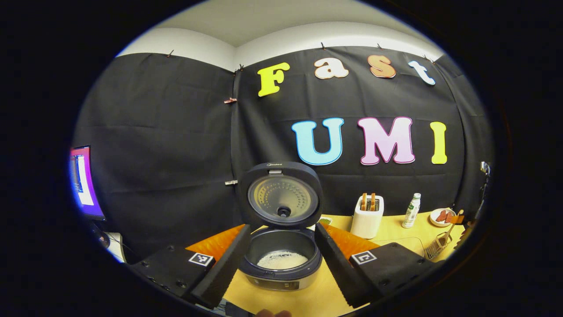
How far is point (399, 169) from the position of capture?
0.603 m

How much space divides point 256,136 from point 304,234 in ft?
2.637

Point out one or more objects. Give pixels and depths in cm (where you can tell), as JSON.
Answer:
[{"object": "rice cooker", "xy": [282, 264], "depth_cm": 32.7}, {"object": "holder", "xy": [435, 247]}, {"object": "lit monitor", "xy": [83, 182]}]

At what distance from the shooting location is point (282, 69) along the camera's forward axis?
86.7 centimetres

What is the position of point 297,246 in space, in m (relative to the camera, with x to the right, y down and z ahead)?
(0.054, 0.328, 0.392)

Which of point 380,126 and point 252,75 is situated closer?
point 380,126

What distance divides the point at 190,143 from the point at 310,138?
762mm

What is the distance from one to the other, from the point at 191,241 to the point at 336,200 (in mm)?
1004

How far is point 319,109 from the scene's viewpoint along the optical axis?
31.53 inches

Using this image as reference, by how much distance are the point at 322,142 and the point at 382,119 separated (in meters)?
0.414

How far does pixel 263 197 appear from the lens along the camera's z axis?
404 millimetres

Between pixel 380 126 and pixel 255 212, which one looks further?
pixel 380 126

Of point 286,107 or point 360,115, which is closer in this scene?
point 360,115

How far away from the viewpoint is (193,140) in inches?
30.42

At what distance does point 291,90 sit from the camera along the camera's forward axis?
0.866m

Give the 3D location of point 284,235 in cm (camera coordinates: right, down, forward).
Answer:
(1.1, 28.0, 40.2)

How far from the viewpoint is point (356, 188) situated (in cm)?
74.3

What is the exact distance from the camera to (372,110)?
25.49 inches
